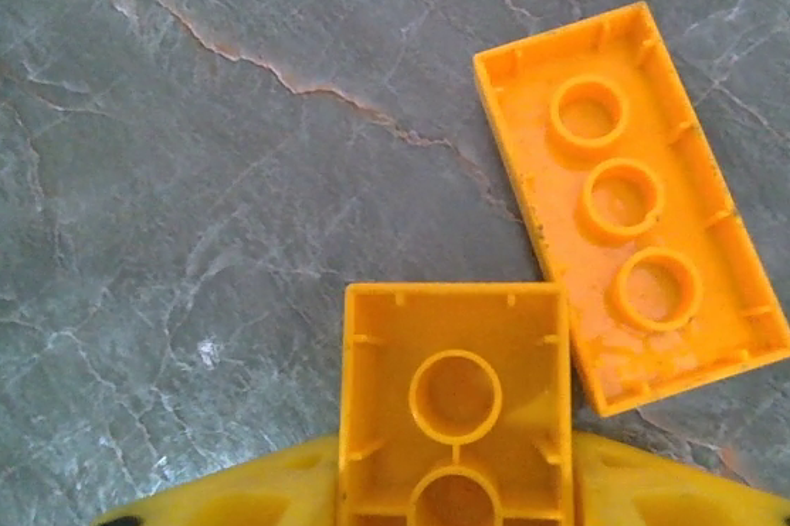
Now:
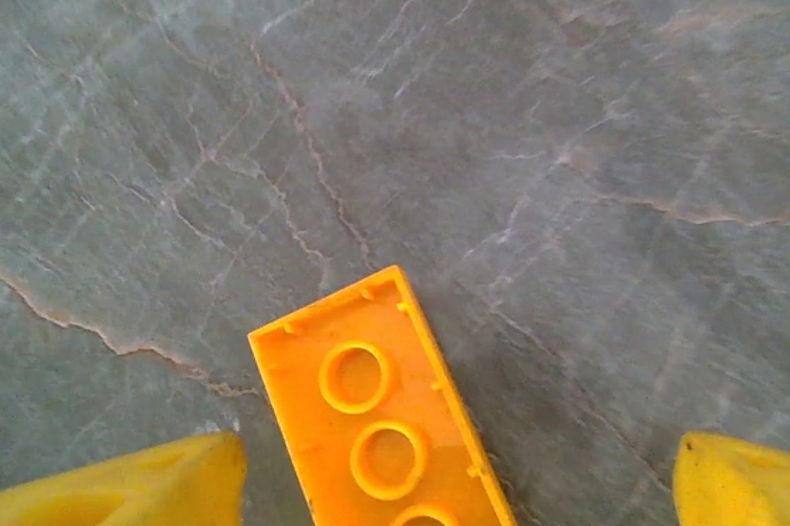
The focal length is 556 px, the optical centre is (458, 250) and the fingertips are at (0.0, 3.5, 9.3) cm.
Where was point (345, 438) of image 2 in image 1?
[577, 173]
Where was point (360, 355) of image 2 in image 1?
[594, 92]
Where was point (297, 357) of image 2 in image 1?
[525, 85]
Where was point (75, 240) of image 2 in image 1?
out of view
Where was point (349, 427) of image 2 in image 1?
[582, 162]
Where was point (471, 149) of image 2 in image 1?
out of view
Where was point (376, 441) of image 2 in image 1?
[609, 180]
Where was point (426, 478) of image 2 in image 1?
[664, 220]
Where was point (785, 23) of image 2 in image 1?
out of view
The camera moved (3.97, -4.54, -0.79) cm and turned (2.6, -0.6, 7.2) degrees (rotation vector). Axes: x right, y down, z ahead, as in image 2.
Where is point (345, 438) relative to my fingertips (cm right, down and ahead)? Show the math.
Match in image 1: (577, 173)
Lens distortion: small
Corrected for the turn = (577, 173) rotated by (-2.6, 0.6, -7.2) degrees = (573, 184)
Parallax in y = 184 − 438 = -254 px
Pixels from centre = 184 − 250 = -66 px
Depth = (focal length × move down − pixels from centre × move ahead) ÷ parallax = (556 × (-4.54) − (-66) × (-0.79)) ÷ (-254) = (-2524.24 − 52.14) ÷ (-254) = -2576.38 ÷ (-254) = 10.1 cm
Right of the camera = (x − centre x) × depth ÷ focal length = (345 − 458) × 10.1 ÷ 556 = -2.1 cm
Down from the camera = (y − centre y) × depth ÷ focal length = (438 − 250) × 10.1 ÷ 556 = 3.4 cm
From the fingertips = (right, down, depth) − fingertips = (-2.1, 3.4, 10.1) − (0.0, 3.5, 9.3) = (-2.1, -0.1, 0.8) cm
Would the fingertips close on that exact spot? maybe
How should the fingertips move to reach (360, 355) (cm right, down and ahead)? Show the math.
Match in image 1: (594, 92)
Lens distortion: small
Corrected for the turn = (594, 92) rotated by (-2.6, 0.6, -7.2) degrees = (579, 103)
Parallax in y = 103 − 355 = -252 px
Pixels from centre = 103 − 250 = -147 px
Depth = (focal length × move down − pixels from centre × move ahead) ÷ parallax = (556 × (-4.54) − (-147) × (-0.79)) ÷ (-252) = (-2524.24 − 116.13) ÷ (-252) = -2640.37 ÷ (-252) = 10.5 cm
Right of the camera = (x − centre x) × depth ÷ focal length = (360 − 458) × 10.5 ÷ 556 = -1.9 cm
Down from the camera = (y − centre y) × depth ÷ focal length = (355 − 250) × 10.5 ÷ 556 = 2.0 cm
From the fingertips = (right, down, depth) − fingertips = (-1.9, 2.0, 10.5) − (0.0, 3.5, 9.3) = (-1.9, -1.5, 1.2) cm
Would the fingertips close on that exact spot? no
